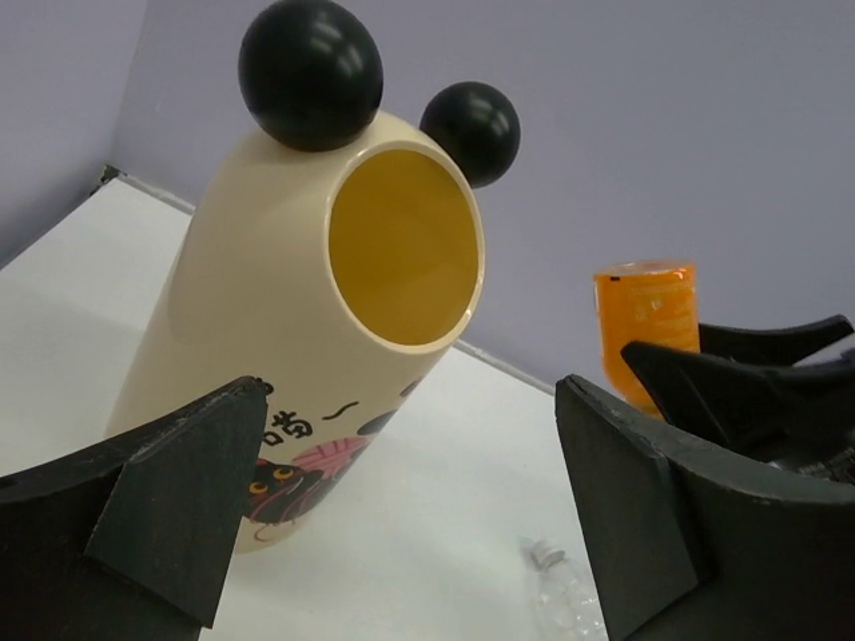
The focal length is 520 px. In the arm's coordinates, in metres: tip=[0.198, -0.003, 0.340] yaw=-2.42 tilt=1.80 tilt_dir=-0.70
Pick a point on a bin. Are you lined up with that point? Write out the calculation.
Bin: at (254, 361)
Going straight down, the gripper lands: below the image
Offset right in the image ~ -0.033 m
Offset up in the image ~ 0.123 m
Image right, in the arm's axes = (cos(yaw), sin(yaw)) = (cos(-2.42), sin(-2.42)) = (-0.751, -0.661)
Image up, in the arm's axes = (-sin(yaw), cos(yaw)) = (0.661, -0.751)
Move = offset right * image right + offset up * image up = -0.033 * (-0.751, -0.661) + 0.123 * (0.661, -0.751) = (0.106, -0.071) m
New position = tip + move = (0.198, -0.003) + (0.106, -0.071) = (0.304, -0.074) m
Length of the move = sqrt(0.106**2 + (-0.071)**2) = 0.128 m
Lined up (within 0.02 m)? 0.128 >= 0.02, so no
